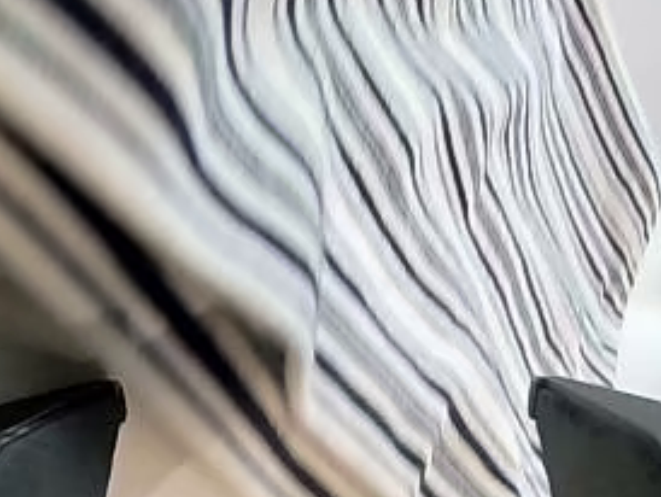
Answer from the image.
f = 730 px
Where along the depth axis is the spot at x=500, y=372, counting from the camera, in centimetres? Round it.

I'd estimate 20 cm.

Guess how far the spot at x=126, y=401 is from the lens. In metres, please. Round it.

Estimated at 0.09 m.

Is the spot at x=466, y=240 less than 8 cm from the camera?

Nope

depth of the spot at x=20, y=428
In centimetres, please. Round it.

It's about 7 cm away.

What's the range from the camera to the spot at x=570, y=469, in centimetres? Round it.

Looks like 9 cm.

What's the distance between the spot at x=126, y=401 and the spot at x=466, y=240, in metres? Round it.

About 0.11 m.

